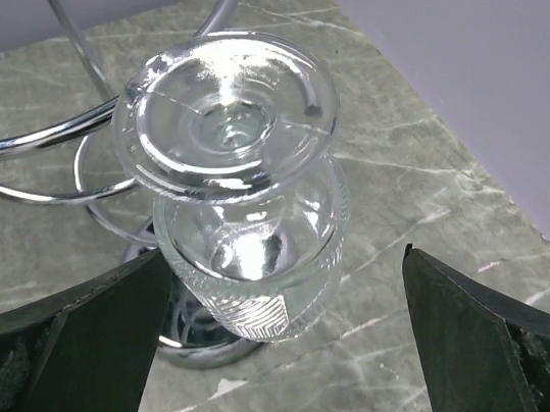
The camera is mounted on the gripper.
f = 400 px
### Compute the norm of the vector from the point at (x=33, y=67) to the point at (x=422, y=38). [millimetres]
466

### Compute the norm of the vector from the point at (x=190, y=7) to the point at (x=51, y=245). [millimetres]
372

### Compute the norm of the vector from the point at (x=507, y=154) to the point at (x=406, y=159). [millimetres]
89

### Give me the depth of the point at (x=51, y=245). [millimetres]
369

